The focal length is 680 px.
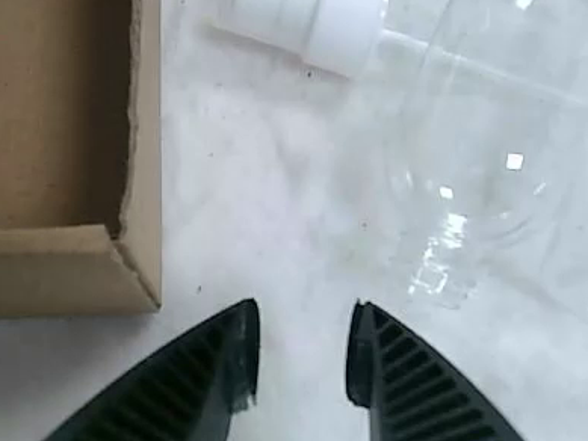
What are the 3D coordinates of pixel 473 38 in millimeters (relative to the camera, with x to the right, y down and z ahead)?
(51, -52, 197)

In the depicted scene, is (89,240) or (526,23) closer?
(89,240)

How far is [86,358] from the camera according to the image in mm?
161

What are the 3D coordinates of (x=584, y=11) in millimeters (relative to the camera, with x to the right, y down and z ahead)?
(84, -61, 201)

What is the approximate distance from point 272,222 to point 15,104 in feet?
0.243

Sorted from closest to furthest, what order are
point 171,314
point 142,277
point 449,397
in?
point 449,397 → point 142,277 → point 171,314

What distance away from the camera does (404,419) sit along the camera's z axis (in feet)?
0.338

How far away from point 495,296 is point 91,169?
0.351 feet

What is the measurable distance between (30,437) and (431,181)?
4.58 inches

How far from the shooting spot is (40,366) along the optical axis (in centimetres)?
16.0

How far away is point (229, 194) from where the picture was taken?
0.177 m

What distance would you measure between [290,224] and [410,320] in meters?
0.039

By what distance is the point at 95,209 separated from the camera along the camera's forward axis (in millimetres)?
172

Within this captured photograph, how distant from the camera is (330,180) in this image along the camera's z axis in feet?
0.589

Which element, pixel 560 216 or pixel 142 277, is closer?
pixel 142 277

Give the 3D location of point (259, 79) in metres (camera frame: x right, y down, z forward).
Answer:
(-0.010, -0.039, 0.189)

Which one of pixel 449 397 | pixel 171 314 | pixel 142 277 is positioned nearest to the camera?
pixel 449 397

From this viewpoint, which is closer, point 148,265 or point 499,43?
point 148,265

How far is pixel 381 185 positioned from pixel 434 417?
8.7cm

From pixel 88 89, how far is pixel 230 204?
49 mm

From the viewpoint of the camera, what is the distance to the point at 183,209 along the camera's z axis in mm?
175

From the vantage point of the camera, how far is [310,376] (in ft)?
0.529

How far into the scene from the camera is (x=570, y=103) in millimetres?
190
